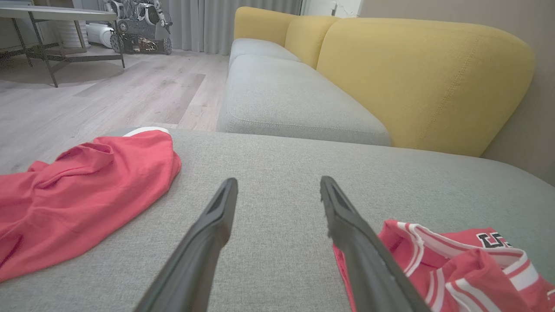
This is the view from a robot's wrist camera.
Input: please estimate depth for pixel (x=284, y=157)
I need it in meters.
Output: It's about 0.372 m away.
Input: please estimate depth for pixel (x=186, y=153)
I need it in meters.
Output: It's about 0.344 m away.
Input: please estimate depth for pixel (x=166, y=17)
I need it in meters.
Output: It's about 2.719 m away.
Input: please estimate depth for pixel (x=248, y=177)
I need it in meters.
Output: It's about 0.308 m away.
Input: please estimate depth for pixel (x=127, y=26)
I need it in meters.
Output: It's about 2.464 m away.
